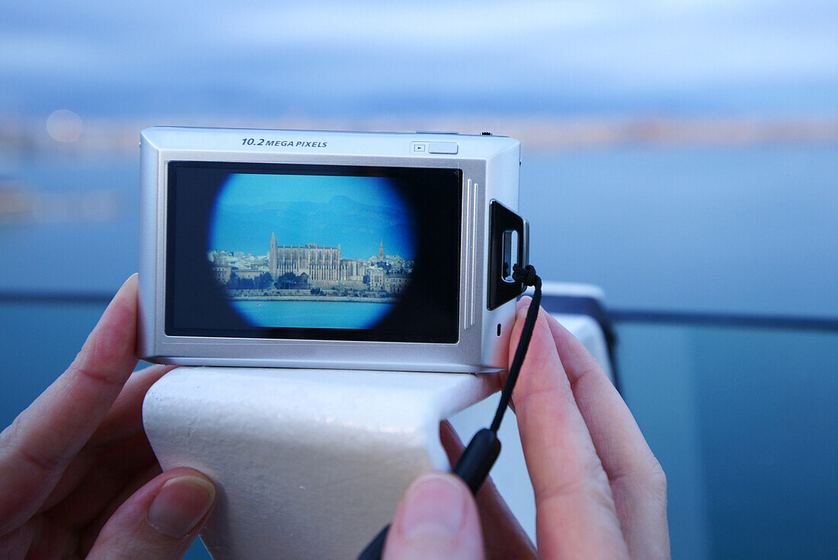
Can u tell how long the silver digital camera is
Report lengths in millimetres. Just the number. 95
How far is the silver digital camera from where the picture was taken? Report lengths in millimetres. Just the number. 199
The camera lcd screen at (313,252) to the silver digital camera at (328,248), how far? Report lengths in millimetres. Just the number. 4
